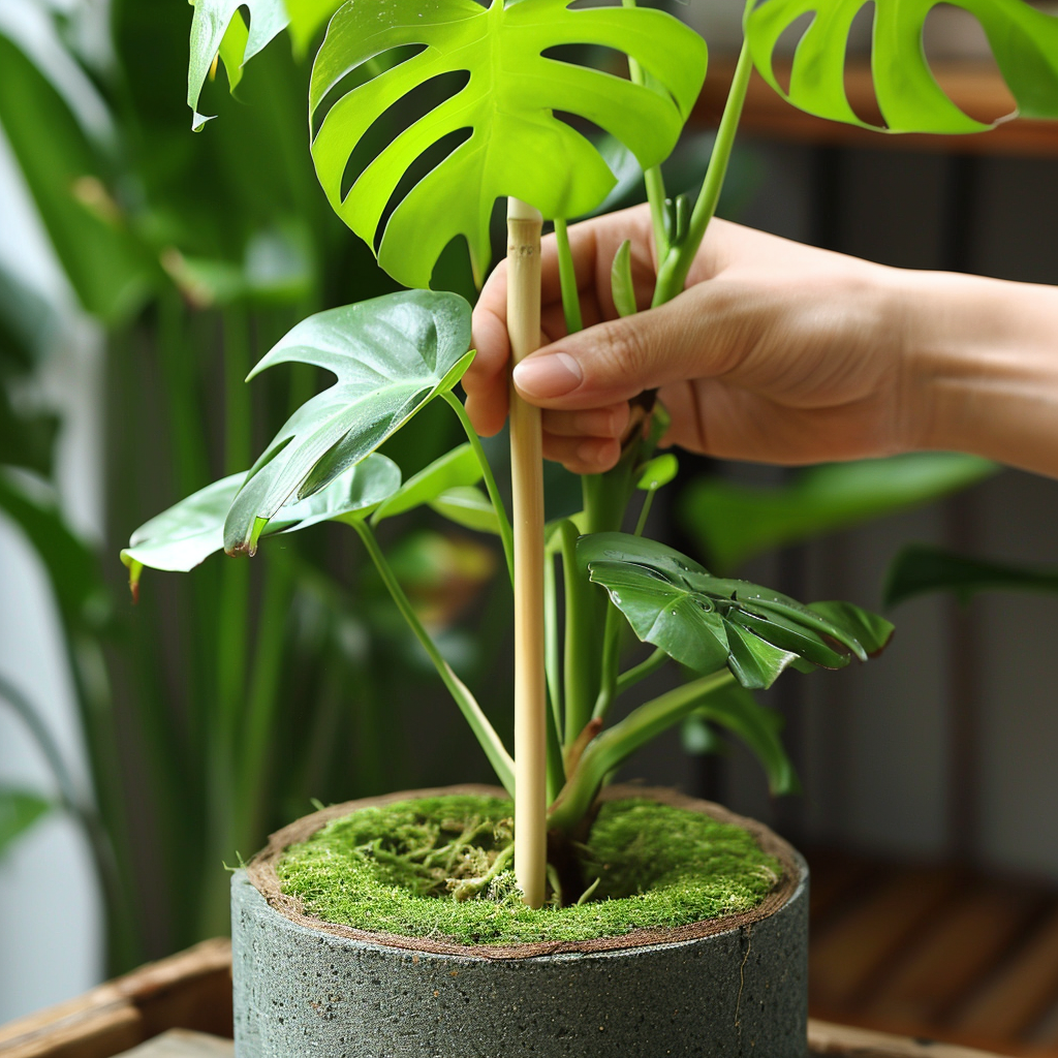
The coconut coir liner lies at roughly 52.7cm from the camera.
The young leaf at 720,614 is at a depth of 53.6cm.
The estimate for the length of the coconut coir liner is 18.2cm.
